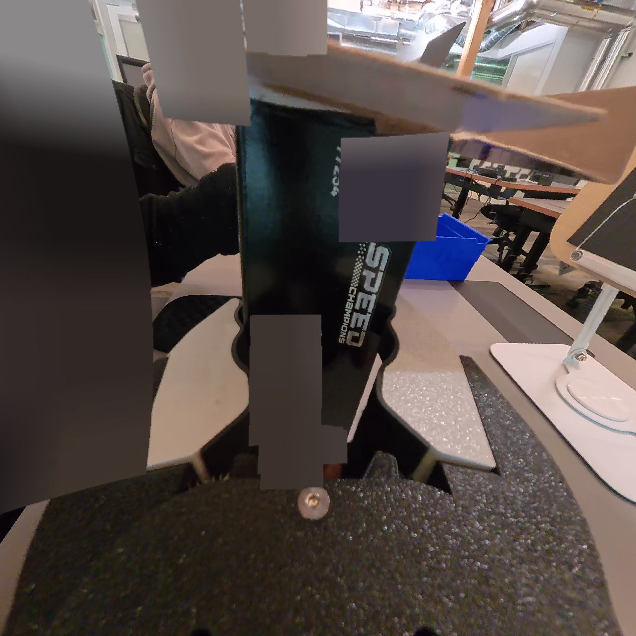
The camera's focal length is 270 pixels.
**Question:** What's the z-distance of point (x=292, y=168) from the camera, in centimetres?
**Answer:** The depth is 7.4 cm.

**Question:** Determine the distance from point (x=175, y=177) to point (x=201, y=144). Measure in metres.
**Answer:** It comes to 0.155 m.

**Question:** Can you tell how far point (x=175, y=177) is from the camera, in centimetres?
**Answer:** The depth is 87.7 cm.

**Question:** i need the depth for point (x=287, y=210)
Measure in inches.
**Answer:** 3.2 in, roughly.

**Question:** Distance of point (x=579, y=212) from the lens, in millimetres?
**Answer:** Somewhere near 347 mm.

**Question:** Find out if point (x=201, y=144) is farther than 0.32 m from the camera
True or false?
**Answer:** True

